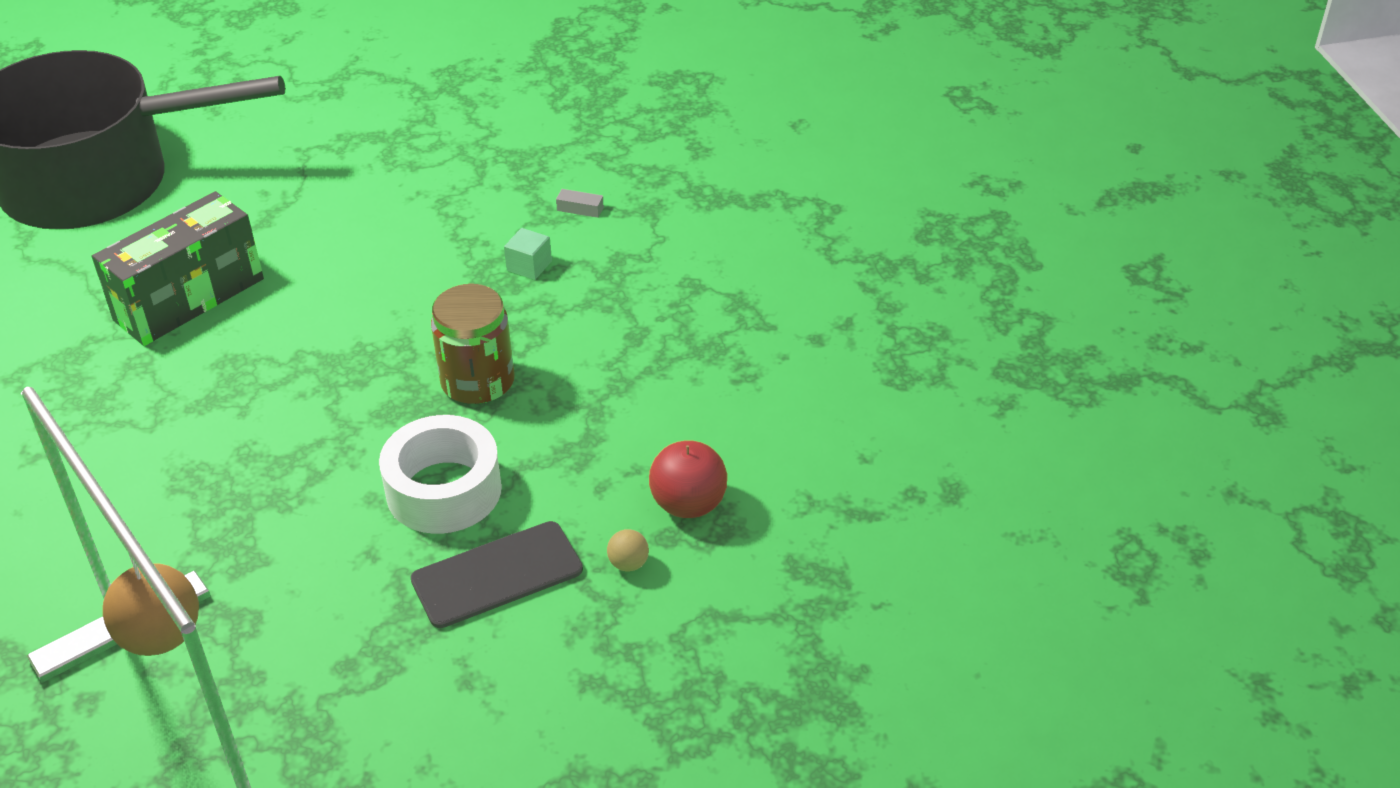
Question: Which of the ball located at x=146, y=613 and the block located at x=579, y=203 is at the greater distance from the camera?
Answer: the block

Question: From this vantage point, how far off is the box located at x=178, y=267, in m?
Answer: 1.76 m

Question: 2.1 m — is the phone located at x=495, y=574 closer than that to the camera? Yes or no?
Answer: yes

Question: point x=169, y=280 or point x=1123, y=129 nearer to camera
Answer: point x=169, y=280

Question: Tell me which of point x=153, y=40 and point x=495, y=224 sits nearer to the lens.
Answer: point x=495, y=224

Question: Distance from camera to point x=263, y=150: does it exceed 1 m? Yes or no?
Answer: yes

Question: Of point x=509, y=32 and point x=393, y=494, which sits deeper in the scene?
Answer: point x=509, y=32

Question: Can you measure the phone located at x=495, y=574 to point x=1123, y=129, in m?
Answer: 1.00 m

